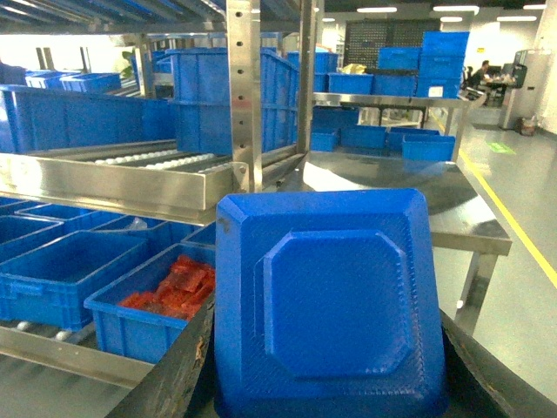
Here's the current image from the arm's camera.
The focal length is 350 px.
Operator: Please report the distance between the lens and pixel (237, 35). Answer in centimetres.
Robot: 65.7 centimetres.
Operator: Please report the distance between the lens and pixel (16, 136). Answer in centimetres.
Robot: 82.6 centimetres.
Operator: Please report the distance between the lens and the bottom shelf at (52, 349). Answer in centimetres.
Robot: 99.5 centimetres.
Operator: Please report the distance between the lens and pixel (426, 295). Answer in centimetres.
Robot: 7.0 centimetres.
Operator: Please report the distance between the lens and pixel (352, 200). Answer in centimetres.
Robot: 7.1 centimetres.
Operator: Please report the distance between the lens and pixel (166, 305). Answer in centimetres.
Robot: 109.0 centimetres.
